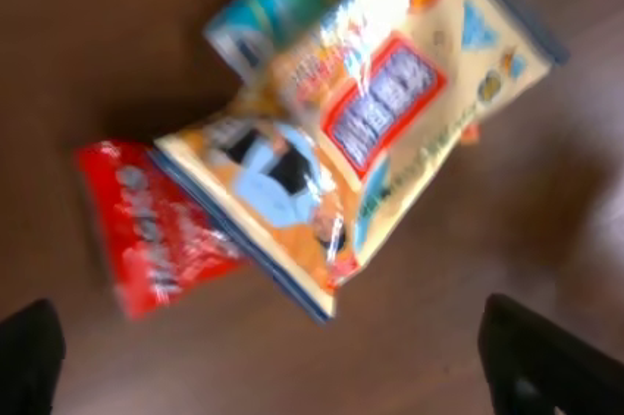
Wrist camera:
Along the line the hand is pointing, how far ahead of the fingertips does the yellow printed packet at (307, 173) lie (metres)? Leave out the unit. 0.152
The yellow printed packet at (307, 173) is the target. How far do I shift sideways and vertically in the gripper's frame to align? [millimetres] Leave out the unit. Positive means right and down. (18, 48)
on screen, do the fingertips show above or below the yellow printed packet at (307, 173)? below
